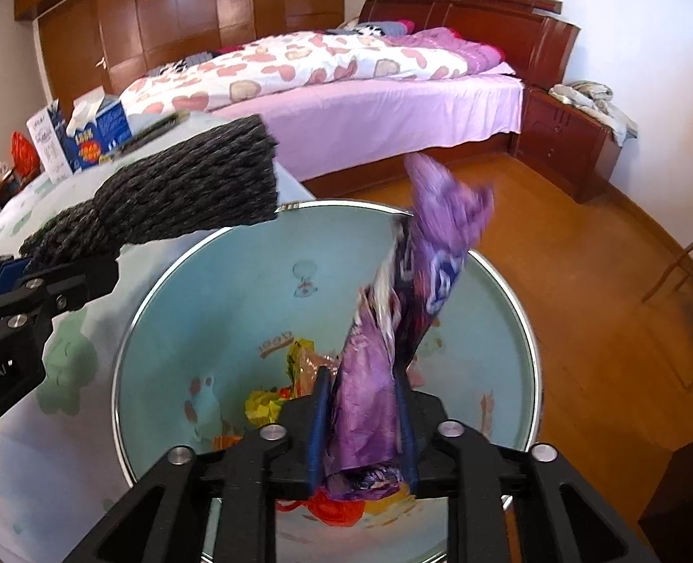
Which of the purple wrapper located at x=403, y=318 and the pale blue trash bin located at x=171, y=318 is at the greater distance from the camera?
pale blue trash bin
Give me the depth of the surface at x=258, y=466. Use cm. Number only.
6.2
Which of the surface at x=127, y=100 and the surface at x=318, y=38 is at the front, depth-wise?
surface at x=127, y=100
The surface at x=131, y=402 — depth, in cm? Number only.
12.2
closest to cam between the surface at x=129, y=393 and the surface at x=152, y=363?
surface at x=129, y=393
Could you work out the distance between the pale blue trash bin located at x=171, y=318 and the purple wrapper located at x=403, y=318, in cm? Number only.
14.0
